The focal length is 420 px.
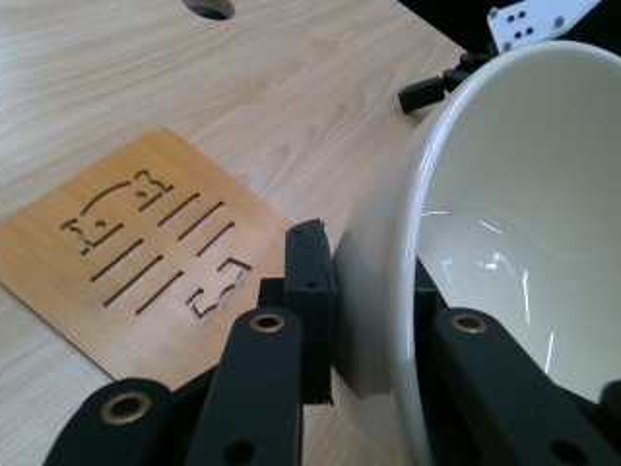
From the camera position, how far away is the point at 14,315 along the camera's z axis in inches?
7.84

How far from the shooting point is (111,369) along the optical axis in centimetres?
19.9

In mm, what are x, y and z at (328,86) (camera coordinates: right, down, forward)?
(17, -135, 387)

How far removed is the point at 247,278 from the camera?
9.81 inches

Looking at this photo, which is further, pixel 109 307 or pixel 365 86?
pixel 365 86

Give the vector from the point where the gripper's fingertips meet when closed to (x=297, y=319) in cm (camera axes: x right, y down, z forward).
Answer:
(-1.0, 0.8, -3.9)

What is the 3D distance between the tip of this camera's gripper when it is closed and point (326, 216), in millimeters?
187

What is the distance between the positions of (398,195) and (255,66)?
0.320 metres

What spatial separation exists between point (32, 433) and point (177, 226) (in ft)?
0.405

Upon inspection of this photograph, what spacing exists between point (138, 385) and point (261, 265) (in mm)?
196

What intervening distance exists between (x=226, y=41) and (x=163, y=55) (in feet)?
0.204

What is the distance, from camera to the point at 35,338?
197mm

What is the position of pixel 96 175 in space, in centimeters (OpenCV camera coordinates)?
(-13.0, -3.5, 25.2)

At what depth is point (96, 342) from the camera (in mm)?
203

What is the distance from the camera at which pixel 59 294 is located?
0.209 meters

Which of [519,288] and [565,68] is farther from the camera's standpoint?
[519,288]

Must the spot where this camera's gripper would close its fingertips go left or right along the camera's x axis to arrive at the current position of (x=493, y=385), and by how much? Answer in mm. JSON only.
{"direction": "right", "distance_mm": 17}

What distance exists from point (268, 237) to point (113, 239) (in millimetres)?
91

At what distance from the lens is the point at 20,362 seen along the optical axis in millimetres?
190

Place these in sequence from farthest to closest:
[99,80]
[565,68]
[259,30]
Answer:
[259,30], [99,80], [565,68]

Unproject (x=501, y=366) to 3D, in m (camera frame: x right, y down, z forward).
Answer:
(0.028, 0.020, 0.062)

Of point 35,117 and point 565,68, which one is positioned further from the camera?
point 35,117

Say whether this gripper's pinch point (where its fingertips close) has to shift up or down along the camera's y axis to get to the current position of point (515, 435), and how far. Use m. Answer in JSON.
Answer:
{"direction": "down", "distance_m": 0.016}

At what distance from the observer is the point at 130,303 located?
0.218m

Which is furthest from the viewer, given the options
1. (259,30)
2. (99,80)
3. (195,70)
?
(259,30)

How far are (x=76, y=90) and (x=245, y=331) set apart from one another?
11.29 inches

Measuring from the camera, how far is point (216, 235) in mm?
258
